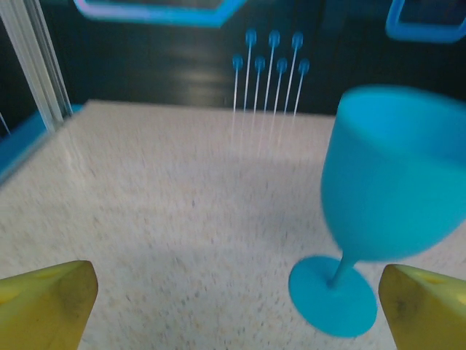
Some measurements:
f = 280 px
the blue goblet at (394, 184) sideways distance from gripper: 2.8 inches right
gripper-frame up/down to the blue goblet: 0.4 inches up
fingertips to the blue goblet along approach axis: 1.8 inches
